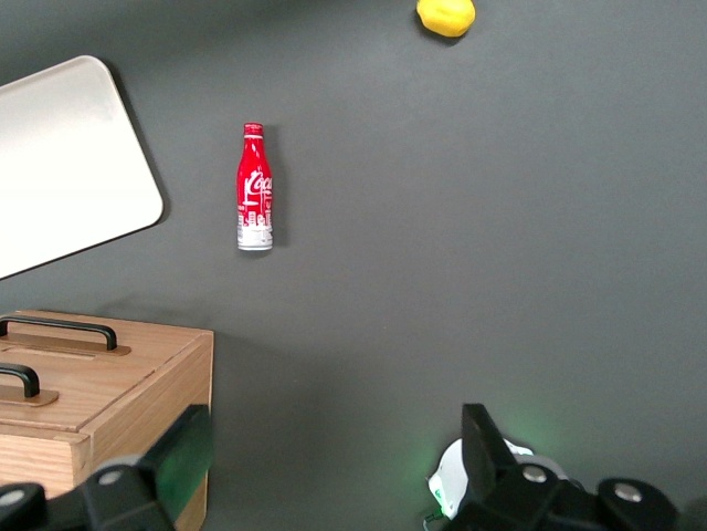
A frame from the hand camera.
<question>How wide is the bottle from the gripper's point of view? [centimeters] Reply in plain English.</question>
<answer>My estimate is 5.0cm.</answer>
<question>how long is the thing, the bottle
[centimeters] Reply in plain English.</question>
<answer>My estimate is 18.2cm.</answer>
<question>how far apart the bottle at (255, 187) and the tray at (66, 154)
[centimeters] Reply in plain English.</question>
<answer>Around 32.2cm, point to point.</answer>
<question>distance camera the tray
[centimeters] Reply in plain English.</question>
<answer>66.2cm, roughly.</answer>
